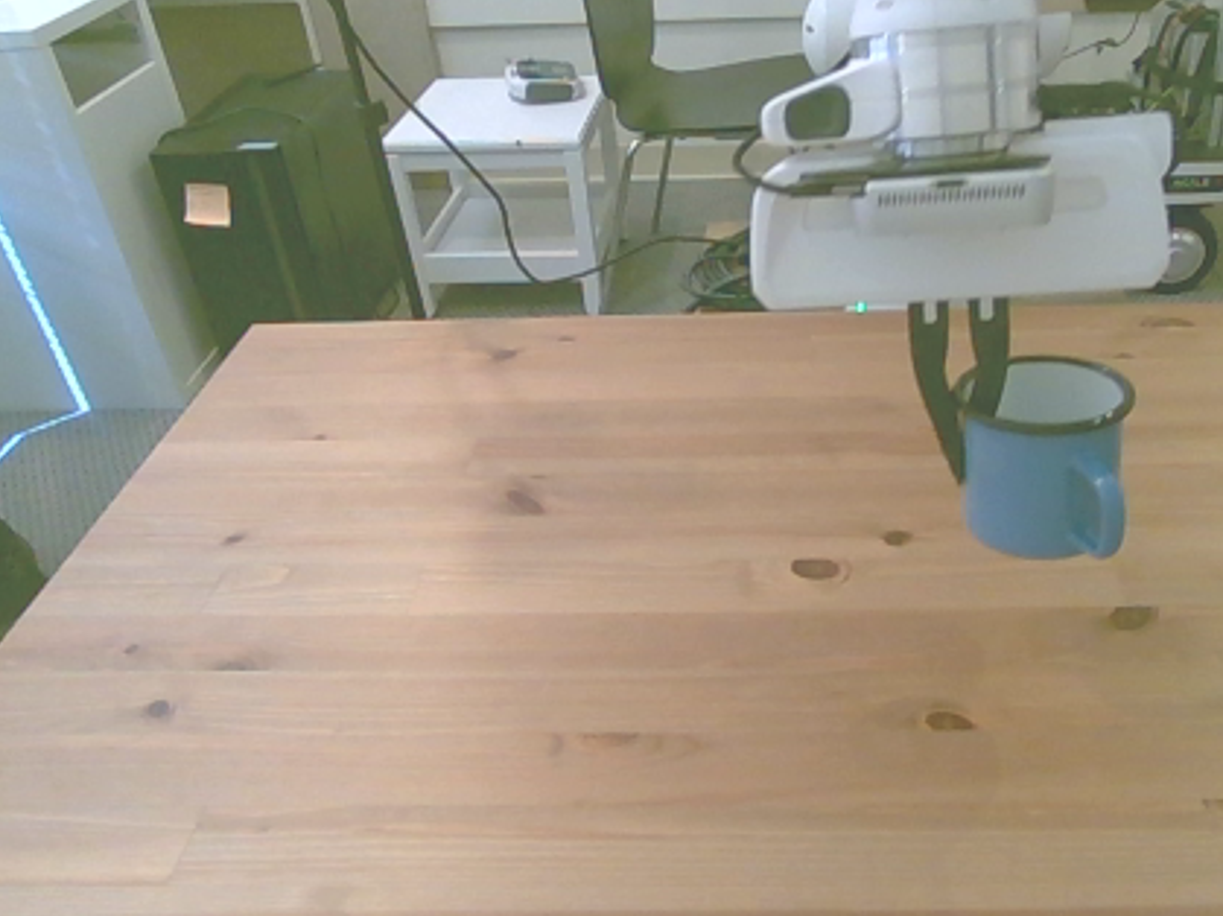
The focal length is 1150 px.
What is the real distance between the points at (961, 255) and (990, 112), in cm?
7.1
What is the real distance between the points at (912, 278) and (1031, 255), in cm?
5.7
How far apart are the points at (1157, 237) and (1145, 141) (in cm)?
4.4
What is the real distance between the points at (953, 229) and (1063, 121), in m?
0.071
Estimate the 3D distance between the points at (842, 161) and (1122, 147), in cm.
12.6
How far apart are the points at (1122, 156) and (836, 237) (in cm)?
13.5
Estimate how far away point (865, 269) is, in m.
0.552
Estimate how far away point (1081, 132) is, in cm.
52.1
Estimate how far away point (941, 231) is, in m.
0.541
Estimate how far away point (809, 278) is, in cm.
55.7
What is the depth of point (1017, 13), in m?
0.498
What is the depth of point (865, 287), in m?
0.554
